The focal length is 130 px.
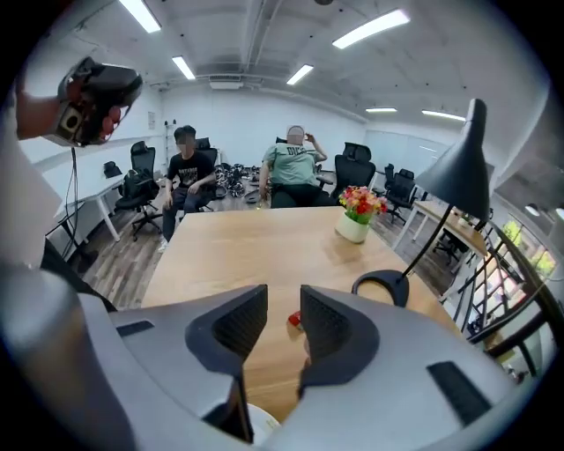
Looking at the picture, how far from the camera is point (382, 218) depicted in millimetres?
2360

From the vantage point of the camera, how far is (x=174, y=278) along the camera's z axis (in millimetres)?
268

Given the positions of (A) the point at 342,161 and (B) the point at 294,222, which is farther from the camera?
(A) the point at 342,161

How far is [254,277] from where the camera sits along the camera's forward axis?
0.312 metres

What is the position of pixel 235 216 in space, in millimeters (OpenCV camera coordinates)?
(-194, -23, 542)

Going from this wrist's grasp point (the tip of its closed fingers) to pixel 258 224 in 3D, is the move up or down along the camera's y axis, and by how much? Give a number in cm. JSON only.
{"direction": "up", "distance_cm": 4.4}

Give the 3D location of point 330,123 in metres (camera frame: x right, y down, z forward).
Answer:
(1.869, -3.808, 4.307)

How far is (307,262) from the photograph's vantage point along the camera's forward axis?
0.370 metres

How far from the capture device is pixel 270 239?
0.439 metres

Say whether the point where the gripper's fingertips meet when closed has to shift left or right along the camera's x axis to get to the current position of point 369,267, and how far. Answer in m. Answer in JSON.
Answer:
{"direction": "right", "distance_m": 0.281}

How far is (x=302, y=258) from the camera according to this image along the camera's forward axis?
378 mm

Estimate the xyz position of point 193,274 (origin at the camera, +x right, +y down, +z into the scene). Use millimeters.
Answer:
(-226, 135, 291)

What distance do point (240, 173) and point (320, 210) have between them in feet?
12.265

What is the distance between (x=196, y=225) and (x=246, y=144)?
4.829 meters

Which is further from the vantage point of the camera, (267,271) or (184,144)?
(184,144)

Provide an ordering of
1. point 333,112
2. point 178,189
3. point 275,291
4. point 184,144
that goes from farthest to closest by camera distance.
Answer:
point 333,112 → point 178,189 → point 184,144 → point 275,291

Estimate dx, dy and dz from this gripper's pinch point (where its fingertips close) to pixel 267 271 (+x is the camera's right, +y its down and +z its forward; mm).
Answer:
(-30, 76, 223)

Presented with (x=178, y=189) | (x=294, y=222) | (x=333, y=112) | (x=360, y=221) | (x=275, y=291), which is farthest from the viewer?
(x=333, y=112)

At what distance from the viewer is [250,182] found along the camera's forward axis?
3392 millimetres

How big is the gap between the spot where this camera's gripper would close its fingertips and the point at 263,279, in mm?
224

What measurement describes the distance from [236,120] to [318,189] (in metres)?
4.504

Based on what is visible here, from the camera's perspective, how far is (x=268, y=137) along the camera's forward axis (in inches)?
169.49

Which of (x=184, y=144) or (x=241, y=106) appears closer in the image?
(x=184, y=144)

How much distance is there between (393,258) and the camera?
393mm

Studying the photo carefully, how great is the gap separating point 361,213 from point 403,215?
3.359 m

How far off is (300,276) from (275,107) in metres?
5.443

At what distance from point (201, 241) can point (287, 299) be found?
1.046 feet
